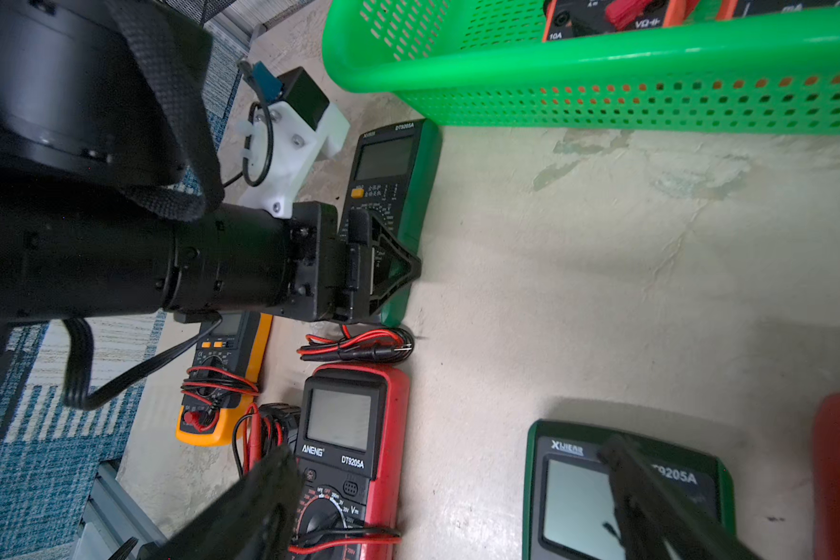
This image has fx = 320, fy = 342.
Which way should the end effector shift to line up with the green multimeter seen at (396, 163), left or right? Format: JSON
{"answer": "left"}
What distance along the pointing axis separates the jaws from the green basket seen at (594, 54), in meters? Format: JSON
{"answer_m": 0.093}
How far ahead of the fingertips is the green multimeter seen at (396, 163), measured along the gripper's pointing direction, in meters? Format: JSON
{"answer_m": 0.232}
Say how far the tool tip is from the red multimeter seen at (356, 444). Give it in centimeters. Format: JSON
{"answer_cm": 15.4}
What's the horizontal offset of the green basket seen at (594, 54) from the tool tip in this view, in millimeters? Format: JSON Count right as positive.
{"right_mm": 57}
